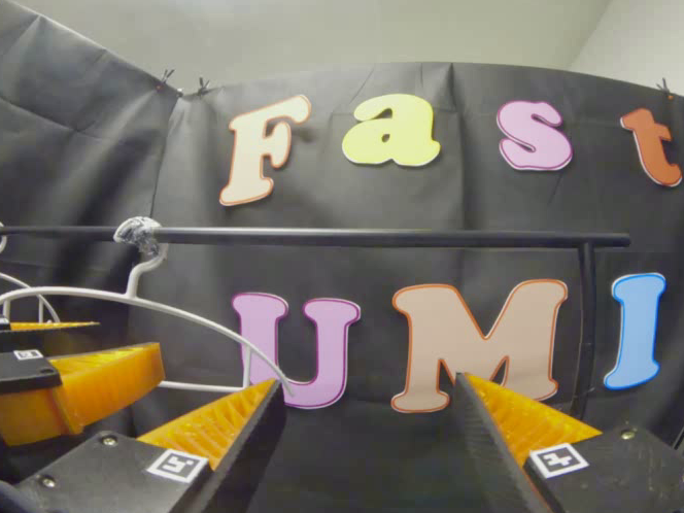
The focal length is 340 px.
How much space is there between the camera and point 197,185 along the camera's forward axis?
777 millimetres

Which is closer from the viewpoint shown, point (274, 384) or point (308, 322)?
point (274, 384)

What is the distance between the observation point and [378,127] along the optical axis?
0.68 metres

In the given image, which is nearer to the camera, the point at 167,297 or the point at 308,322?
the point at 308,322

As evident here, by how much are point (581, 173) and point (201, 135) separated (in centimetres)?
98.9

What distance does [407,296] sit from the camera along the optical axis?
0.55 metres

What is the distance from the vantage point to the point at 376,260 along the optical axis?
1.943 ft

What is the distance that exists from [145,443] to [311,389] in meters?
0.55

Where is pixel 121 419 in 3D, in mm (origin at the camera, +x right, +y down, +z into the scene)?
(-522, 432, 550)

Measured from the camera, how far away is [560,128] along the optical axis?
564 millimetres

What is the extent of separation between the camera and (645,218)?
0.45m

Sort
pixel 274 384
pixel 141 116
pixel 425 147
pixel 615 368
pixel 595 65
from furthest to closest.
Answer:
1. pixel 595 65
2. pixel 141 116
3. pixel 425 147
4. pixel 615 368
5. pixel 274 384

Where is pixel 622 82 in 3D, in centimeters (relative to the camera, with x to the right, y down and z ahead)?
(78.0, -55.1, 54.2)

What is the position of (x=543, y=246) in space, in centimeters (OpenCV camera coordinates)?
(16.3, -0.8, 23.1)

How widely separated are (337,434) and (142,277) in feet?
2.02

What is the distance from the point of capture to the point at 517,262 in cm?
52.5

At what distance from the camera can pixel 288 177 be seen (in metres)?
0.70

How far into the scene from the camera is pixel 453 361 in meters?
0.51

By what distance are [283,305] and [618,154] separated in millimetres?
822

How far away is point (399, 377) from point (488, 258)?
28.8 centimetres

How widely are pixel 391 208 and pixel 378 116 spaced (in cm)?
27.9

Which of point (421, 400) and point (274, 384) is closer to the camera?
point (274, 384)

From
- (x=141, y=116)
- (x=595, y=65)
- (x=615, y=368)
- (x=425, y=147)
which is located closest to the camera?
(x=615, y=368)
